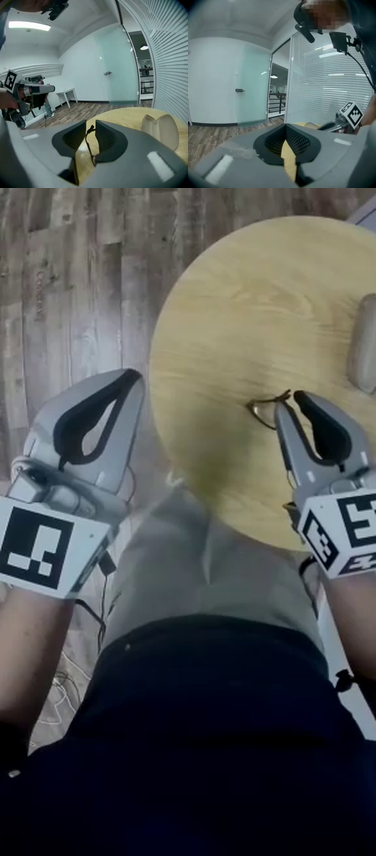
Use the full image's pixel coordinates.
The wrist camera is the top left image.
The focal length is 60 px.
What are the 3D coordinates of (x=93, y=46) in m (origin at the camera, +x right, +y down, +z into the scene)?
(0.013, -1.457, 1.402)

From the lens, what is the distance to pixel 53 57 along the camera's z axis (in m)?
2.068

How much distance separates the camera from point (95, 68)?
165.5 cm

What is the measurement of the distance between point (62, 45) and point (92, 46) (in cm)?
171.4

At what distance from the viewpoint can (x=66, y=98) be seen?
207.4 centimetres

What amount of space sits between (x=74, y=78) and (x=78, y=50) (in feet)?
3.561

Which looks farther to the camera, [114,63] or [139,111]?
[114,63]

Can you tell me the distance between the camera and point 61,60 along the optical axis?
2202 millimetres

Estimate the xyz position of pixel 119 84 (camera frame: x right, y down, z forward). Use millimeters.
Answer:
(715, -259, 1474)

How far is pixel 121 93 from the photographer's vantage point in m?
1.539

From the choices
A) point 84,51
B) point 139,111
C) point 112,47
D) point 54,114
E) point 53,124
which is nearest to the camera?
point 139,111

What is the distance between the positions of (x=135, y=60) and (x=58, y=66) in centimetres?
295.2

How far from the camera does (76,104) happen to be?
233.8 cm

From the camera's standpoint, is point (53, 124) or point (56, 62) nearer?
point (53, 124)

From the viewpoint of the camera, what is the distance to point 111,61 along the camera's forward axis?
1339 millimetres

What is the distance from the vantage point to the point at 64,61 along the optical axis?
6.913 ft

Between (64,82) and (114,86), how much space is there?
234.2 centimetres
